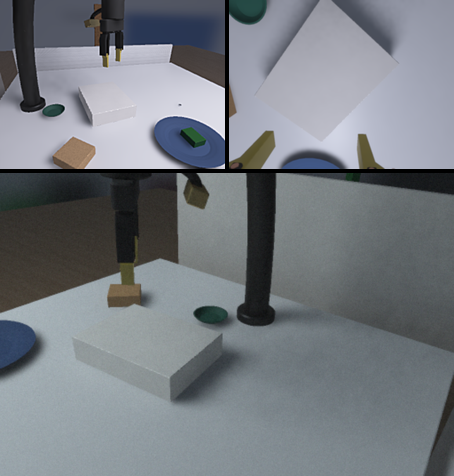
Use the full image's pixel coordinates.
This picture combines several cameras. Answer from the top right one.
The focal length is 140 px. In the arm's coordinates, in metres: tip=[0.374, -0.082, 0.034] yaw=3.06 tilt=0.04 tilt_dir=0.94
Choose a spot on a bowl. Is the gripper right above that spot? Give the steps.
Bowl: pixel (247, 10)
Spot straight below the gripper: (330, 92)
Offset right in the picture ≈ -0.161 m
Offset up in the picture ≈ 0.139 m
Picture right, in the arm's axes = (cos(yaw), sin(yaw)) = (cos(3.06), sin(3.06)) = (-0.997, 0.082)
Picture up, in the arm's axes = (-sin(yaw), cos(yaw)) = (-0.082, -0.997)
Move = offset right * picture right + offset up * picture up = -0.161 * (-0.997, 0.082) + 0.139 * (-0.082, -0.997) = (0.149, -0.152) m
Target = tip + move = (0.374, -0.082) + (0.149, -0.152) = (0.523, -0.234) m
Length of the move = sqrt(0.149^2 + (-0.152)^2) = 0.213 m
Lined up (within 0.02 m)? 0.213 >= 0.02, so no
